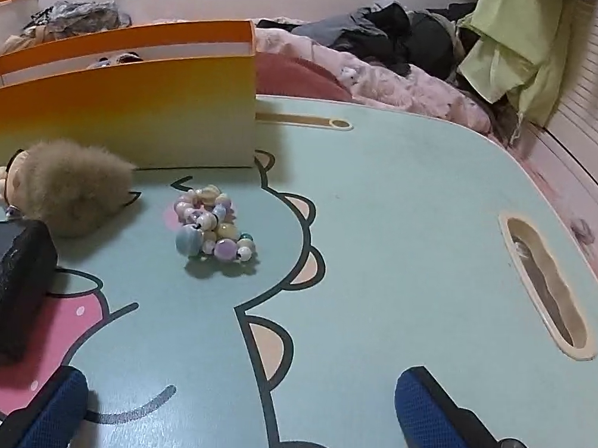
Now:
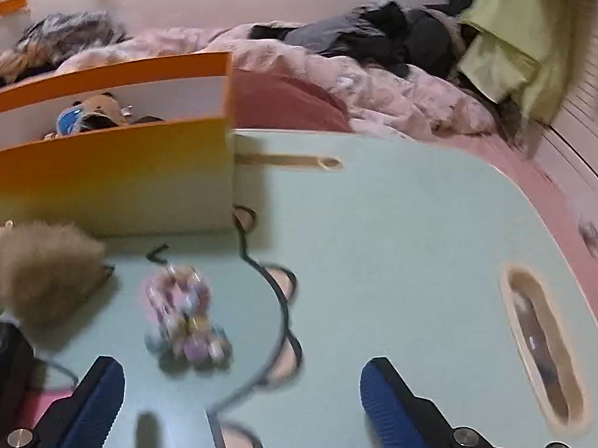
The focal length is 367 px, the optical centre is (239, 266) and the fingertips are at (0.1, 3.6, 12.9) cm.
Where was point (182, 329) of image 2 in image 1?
[212, 231]
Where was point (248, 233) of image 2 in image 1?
[267, 170]
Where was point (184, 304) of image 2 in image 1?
[214, 213]
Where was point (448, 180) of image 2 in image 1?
[449, 148]
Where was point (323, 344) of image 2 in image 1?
[342, 261]
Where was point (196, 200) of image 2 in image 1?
[222, 134]
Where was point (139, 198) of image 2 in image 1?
[165, 131]
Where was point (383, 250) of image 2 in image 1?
[392, 192]
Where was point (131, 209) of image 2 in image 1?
[158, 141]
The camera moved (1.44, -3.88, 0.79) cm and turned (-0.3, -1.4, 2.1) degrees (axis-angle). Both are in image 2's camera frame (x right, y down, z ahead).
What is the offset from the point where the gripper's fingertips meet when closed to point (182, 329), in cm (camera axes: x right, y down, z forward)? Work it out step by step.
Same point in image 1: (212, 231)
Lens distortion: small
With the camera's turn undone = (212, 231) rotated by (0.3, 1.4, -2.1) degrees = (220, 230)
Shift in y = 230 - 329 = -99 px
Pixels from centre = 230 - 266 = -36 px
Depth = (focal length * move down - pixels from centre * move ahead) / shift = (367 * (-3.88) - (-36) * 0.79) / (-99) = (-1423.96 - (-28.44)) / (-99) = -1395.52 / (-99) = 14.1 cm
Right of the camera = (x - centre x) * depth / focal length = (182 - 239) * 14.1 / 367 = -2.2 cm
Down from the camera = (y - centre y) * depth / focal length = (329 - 266) * 14.1 / 367 = 2.4 cm
From the fingertips = (right, down, depth) - fingertips = (-2.2, 2.4, 14.1) - (0.1, 3.6, 12.9) = (-2.3, -1.2, 1.2) cm
Would the fingertips close on that exact spot? maybe
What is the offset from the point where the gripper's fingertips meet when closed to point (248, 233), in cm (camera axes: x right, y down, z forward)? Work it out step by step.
Same point in image 1: (267, 170)
Lens distortion: small
With the camera's turn undone = (267, 170) rotated by (0.3, 1.4, -2.1) degrees = (272, 167)
Shift in y = 167 - 233 = -66 px
Pixels from centre = 167 - 266 = -99 px
Depth = (focal length * move down - pixels from centre * move ahead) / shift = (367 * (-3.88) - (-99) * 0.79) / (-66) = (-1423.96 - (-78.21)) / (-66) = -1345.75 / (-66) = 20.4 cm
Right of the camera = (x - centre x) * depth / focal length = (248 - 239) * 20.4 / 367 = 0.5 cm
Down from the camera = (y - centre y) * depth / focal length = (233 - 266) * 20.4 / 367 = -1.8 cm
From the fingertips = (right, down, depth) - fingertips = (0.5, -1.8, 20.4) - (0.1, 3.6, 12.9) = (0.4, -5.4, 7.5) cm
Would the fingertips close on that exact spot? no
